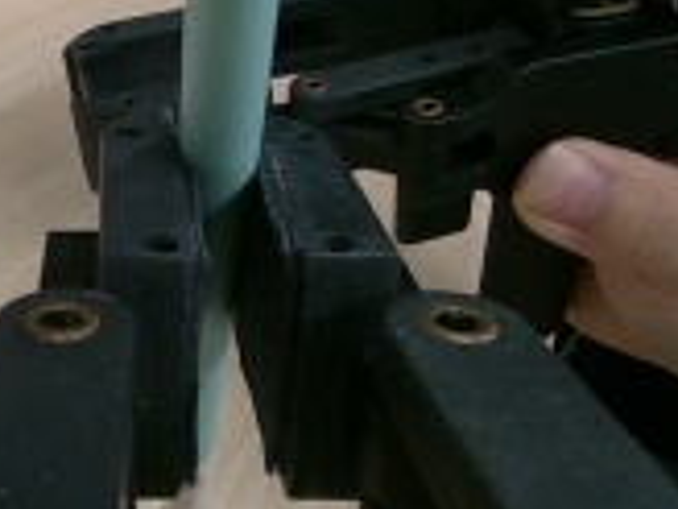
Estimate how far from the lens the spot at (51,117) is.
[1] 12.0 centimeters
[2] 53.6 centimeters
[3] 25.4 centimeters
3
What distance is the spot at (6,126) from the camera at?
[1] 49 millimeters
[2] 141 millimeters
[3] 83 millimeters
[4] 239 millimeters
4
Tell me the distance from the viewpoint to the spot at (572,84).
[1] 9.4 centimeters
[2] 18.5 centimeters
2
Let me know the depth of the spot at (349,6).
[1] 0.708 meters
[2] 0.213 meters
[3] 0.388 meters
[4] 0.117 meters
2
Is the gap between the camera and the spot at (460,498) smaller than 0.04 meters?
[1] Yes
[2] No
2
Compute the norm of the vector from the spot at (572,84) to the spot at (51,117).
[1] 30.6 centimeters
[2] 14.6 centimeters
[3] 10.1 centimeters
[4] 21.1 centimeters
2
